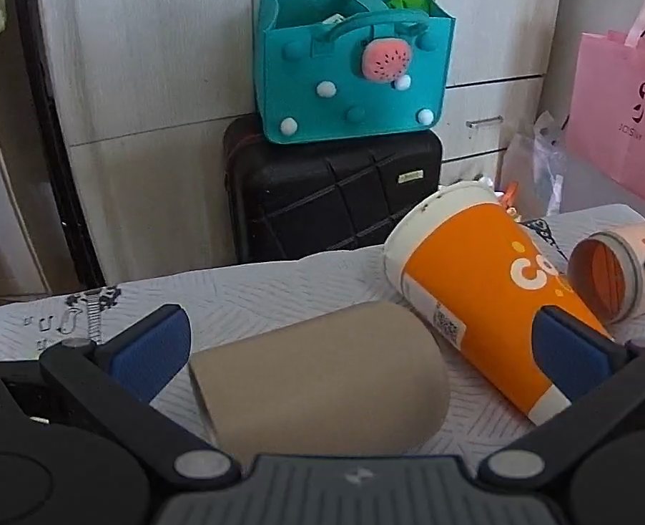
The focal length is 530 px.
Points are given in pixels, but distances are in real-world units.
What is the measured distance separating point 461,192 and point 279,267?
133mm

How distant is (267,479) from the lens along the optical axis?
0.061 metres

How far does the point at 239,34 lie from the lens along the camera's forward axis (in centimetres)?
82.7

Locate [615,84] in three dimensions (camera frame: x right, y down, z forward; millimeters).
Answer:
(546, -317, 845)

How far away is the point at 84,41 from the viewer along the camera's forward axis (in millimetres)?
741

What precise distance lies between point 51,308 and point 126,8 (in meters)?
0.613

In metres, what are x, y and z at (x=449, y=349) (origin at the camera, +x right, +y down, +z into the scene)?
(0.074, 0.053, 0.309)

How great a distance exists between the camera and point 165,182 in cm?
95.5

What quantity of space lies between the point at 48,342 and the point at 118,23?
63.6cm

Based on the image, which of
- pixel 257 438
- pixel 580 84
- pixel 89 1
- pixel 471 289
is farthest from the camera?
pixel 580 84

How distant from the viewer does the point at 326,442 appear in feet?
0.667

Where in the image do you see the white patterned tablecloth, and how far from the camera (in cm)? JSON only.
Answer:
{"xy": [235, 295], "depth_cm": 33.7}

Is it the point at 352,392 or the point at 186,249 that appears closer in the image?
the point at 352,392

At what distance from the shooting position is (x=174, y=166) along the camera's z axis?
0.941m

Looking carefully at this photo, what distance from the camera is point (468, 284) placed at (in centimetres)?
26.8

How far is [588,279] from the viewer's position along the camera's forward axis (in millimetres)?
331

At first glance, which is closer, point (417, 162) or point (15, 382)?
point (15, 382)

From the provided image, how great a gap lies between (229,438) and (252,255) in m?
0.694
